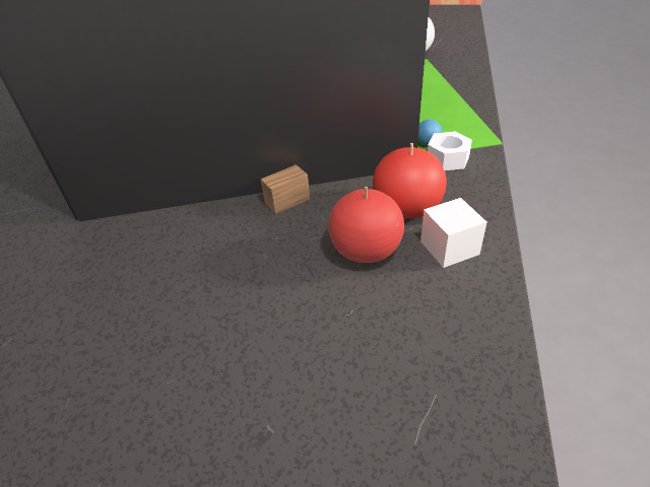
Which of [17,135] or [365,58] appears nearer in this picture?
[365,58]

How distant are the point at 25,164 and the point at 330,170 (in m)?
0.343

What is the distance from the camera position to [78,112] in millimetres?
386

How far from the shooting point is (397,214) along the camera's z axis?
365 millimetres

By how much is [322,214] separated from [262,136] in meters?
0.088

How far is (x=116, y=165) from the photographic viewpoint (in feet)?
1.386

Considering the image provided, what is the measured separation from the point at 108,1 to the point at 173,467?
312 millimetres

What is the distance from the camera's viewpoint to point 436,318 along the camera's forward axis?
1.136 ft

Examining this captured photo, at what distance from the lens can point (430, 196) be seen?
394mm

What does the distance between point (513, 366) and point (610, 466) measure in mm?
1070

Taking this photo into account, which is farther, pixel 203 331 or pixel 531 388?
pixel 203 331

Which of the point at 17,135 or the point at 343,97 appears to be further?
the point at 17,135

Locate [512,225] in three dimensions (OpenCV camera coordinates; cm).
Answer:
(16.1, -1.5, 41.5)

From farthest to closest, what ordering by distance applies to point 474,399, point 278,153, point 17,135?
point 17,135
point 278,153
point 474,399

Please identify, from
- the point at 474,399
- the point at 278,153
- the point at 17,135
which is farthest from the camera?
the point at 17,135

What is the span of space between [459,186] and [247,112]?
0.209 meters

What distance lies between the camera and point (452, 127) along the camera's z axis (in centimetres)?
54.1

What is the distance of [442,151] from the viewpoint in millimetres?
468

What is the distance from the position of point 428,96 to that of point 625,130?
205.1cm

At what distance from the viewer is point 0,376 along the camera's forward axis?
1.082 ft

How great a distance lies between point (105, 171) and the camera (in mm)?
424

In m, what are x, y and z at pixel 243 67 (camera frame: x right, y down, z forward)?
(-0.066, -0.141, 0.387)

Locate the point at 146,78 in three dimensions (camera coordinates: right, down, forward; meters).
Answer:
(-0.140, -0.129, 0.378)
